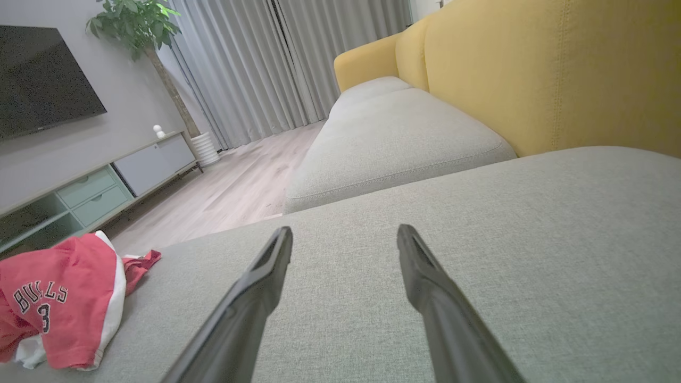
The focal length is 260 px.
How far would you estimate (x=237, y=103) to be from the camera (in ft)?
11.670

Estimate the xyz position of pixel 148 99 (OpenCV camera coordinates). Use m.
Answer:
(-2.102, -1.240, 2.806)

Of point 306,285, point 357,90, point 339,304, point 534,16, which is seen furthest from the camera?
point 357,90

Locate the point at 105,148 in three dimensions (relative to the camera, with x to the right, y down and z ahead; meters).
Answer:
(-2.081, -0.569, 2.248)

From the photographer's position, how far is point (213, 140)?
384.0 centimetres

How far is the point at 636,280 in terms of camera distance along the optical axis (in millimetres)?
187

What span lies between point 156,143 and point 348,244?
2.766 metres

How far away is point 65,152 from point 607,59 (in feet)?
9.842

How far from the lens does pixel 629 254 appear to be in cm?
20.6

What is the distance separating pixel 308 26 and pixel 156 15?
5.134 ft

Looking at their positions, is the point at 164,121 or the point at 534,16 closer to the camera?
the point at 534,16

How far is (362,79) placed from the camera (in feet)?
8.249

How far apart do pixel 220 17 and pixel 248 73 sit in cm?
67.1

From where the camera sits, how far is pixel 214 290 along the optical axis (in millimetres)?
319

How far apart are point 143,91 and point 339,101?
89.51 inches

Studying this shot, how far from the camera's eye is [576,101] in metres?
0.443

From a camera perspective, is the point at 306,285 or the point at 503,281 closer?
the point at 503,281

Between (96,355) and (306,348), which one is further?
(96,355)

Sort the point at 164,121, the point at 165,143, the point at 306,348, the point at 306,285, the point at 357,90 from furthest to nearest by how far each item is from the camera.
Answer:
the point at 164,121
the point at 165,143
the point at 357,90
the point at 306,285
the point at 306,348

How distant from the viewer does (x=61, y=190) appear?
1.622 m

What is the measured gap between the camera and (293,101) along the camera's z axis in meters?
3.493

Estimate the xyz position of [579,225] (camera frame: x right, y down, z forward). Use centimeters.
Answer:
(23.1, 1.2, 24.8)

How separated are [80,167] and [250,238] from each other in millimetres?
2547
